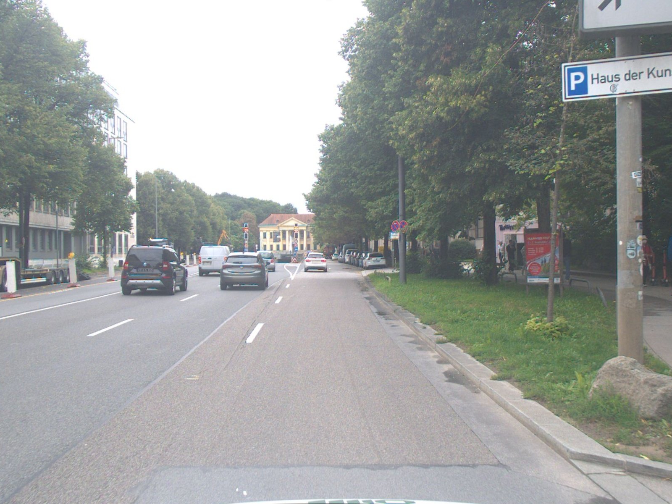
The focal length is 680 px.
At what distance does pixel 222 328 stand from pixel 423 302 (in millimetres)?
5593

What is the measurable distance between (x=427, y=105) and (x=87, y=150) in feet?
114

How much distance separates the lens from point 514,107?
15.2 m

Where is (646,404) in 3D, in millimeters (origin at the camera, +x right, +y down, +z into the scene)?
(2533, 1189, 5579)

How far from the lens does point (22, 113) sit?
37.3 meters

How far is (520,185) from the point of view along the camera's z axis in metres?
14.6

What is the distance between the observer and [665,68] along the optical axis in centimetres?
628

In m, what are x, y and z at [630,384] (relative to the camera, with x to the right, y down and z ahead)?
(2.48, 1.06, 5.75)

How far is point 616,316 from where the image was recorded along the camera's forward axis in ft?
43.2

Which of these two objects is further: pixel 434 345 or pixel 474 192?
pixel 474 192

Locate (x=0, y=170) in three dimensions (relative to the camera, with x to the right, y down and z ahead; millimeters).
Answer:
(-14931, -3451, 29971)

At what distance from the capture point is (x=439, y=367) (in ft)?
29.8

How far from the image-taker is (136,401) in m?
6.90

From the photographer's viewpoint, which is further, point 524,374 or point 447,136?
point 447,136

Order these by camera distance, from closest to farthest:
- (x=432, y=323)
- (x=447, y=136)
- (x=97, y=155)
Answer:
1. (x=432, y=323)
2. (x=447, y=136)
3. (x=97, y=155)

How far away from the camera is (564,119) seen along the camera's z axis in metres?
9.87

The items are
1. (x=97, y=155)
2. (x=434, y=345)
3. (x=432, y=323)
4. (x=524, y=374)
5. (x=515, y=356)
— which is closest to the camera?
(x=524, y=374)

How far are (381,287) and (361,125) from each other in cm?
572

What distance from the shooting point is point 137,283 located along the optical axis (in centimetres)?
2232

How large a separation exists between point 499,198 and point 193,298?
11806 millimetres

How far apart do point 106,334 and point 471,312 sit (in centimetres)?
714

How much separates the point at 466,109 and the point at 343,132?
16589 mm

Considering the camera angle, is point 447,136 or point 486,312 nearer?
point 486,312
